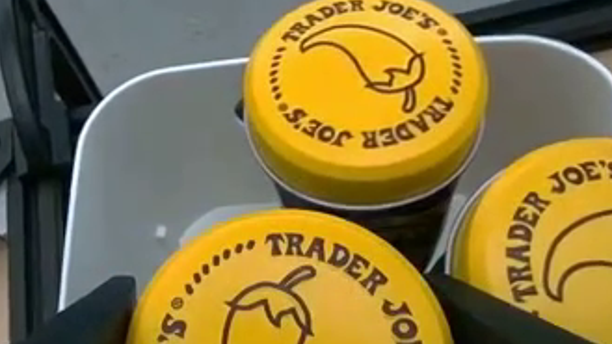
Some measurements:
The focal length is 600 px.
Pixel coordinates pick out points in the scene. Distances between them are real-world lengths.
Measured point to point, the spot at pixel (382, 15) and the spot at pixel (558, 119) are eight centimetres apart.
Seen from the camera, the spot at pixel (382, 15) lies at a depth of thirteen centimetres.
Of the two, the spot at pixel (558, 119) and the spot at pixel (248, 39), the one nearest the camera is the spot at pixel (558, 119).
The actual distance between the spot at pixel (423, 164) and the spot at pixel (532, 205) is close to two centimetres.
